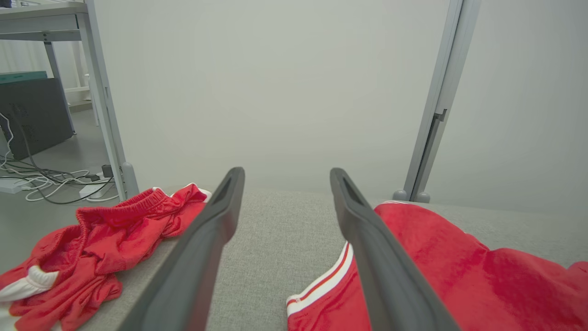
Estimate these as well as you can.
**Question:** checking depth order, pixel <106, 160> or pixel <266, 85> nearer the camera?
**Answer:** Pixel <266, 85>.

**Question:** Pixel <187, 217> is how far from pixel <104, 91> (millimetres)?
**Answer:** Around 704 millimetres.

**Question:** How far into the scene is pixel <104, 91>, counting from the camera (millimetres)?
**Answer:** Around 722 millimetres.

